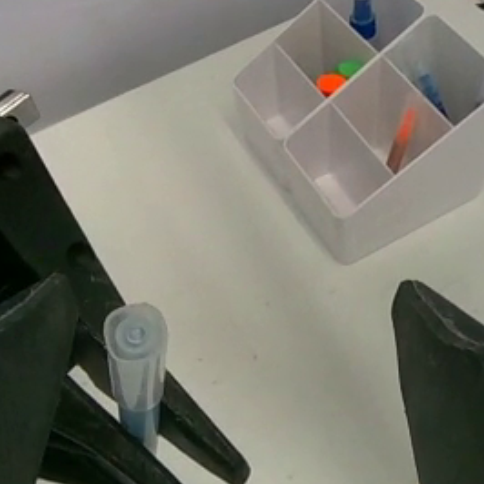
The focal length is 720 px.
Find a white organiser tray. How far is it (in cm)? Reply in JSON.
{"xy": [408, 206], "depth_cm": 56.2}
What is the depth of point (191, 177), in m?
0.669
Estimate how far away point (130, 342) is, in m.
0.150
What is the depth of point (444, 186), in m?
0.567
